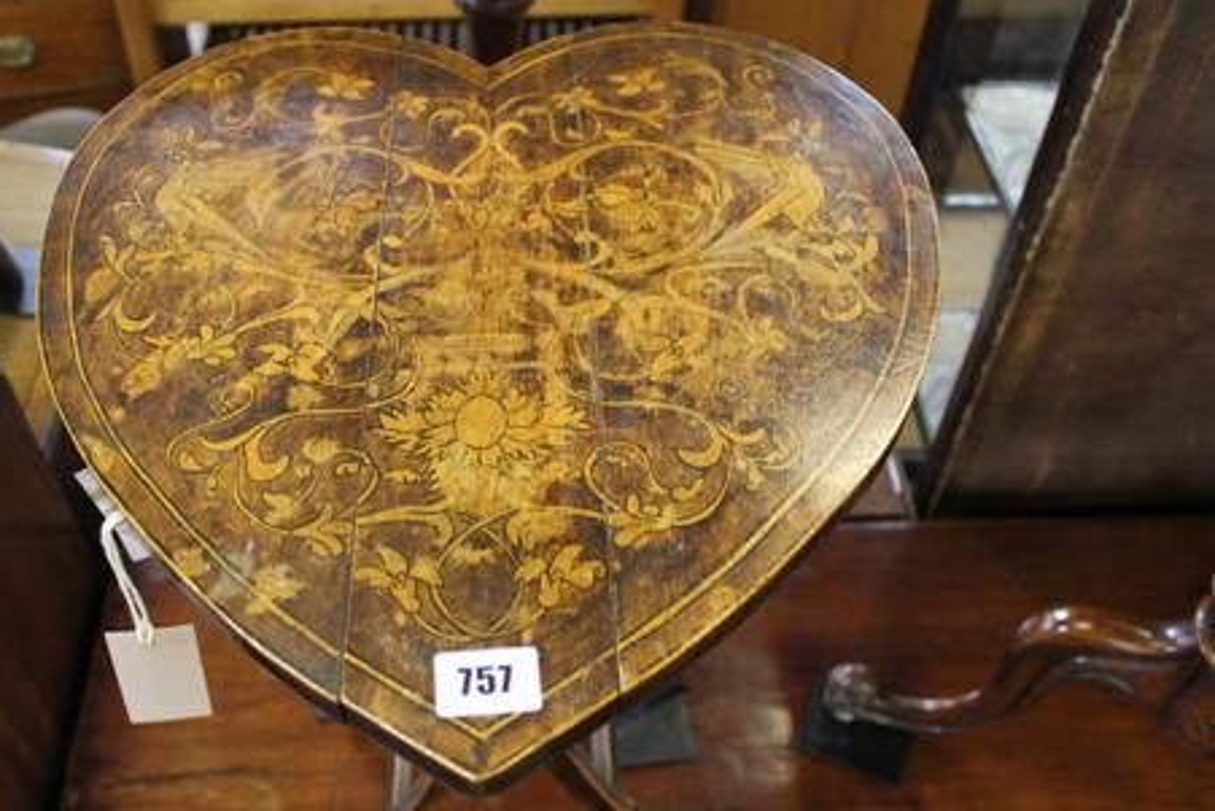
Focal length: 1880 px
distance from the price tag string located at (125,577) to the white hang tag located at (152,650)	0.045 metres
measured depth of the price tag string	0.990 metres
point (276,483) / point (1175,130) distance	0.576 metres
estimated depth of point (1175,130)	1.093 metres
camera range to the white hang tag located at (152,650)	1.007 metres
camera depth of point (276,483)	0.900 metres
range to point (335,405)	0.927 metres
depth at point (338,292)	0.976 metres
